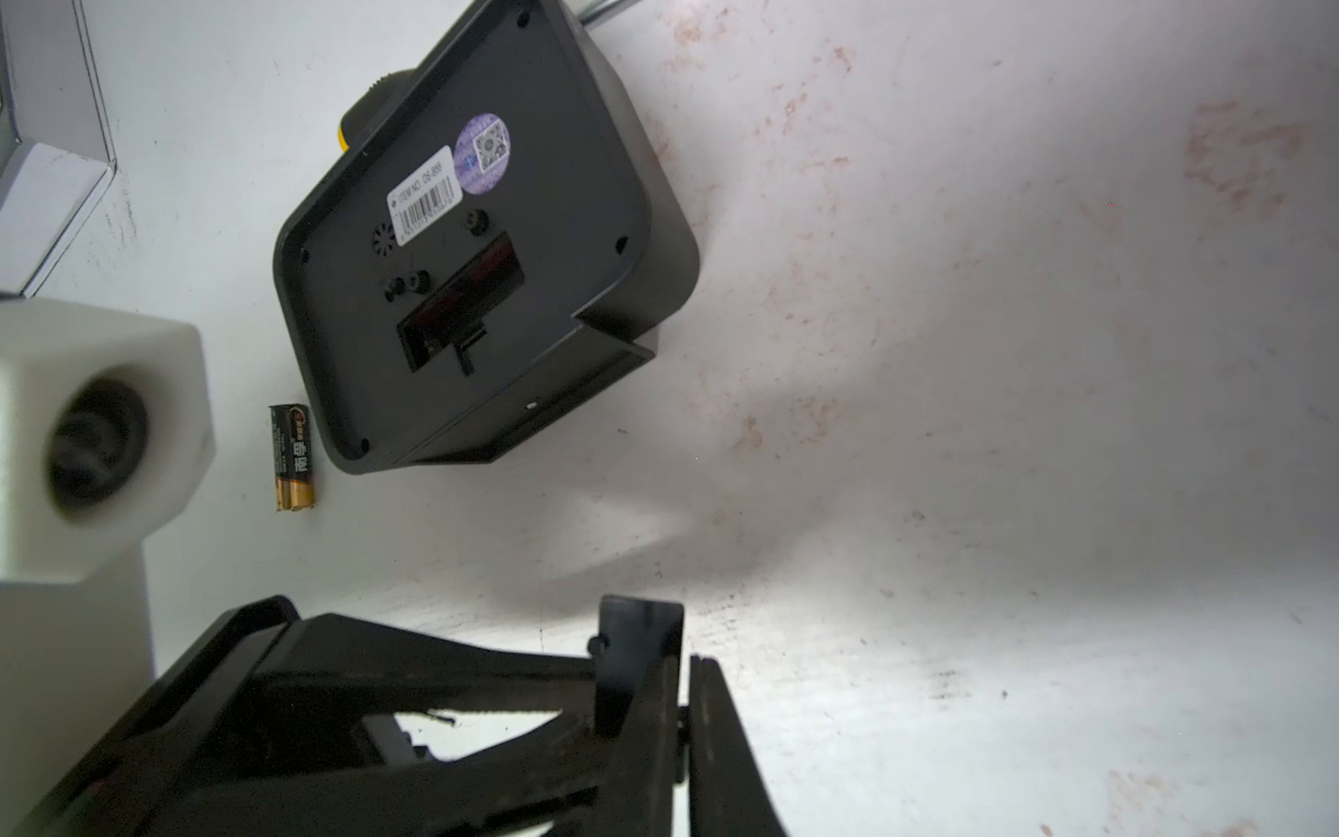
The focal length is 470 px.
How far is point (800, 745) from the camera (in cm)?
14.7
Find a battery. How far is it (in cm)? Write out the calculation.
Location: (290, 420)
Edge pixels: (289, 404), (296, 509)
Size in the image = √((296 − 289)² + (509 − 404)²) = 105 px
Physical size ≈ 4.9 cm
Depth = focal length × physical size ÷ size in the image = 470 × 4.9 ÷ 105 = 21.9 cm
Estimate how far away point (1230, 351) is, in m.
0.108
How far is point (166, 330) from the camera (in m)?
0.075
